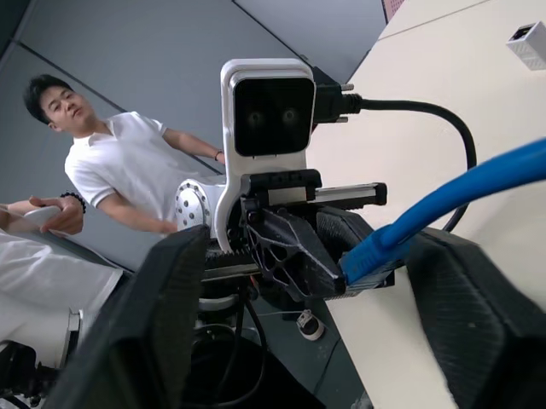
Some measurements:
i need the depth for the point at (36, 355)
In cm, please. Around 31.0 cm
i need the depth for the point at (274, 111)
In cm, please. Around 15.8 cm
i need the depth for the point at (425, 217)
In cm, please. Around 6.9 cm
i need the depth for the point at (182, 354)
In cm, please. Around 7.6 cm
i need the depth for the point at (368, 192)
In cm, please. Around 18.5 cm
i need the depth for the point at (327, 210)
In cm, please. Around 14.7 cm
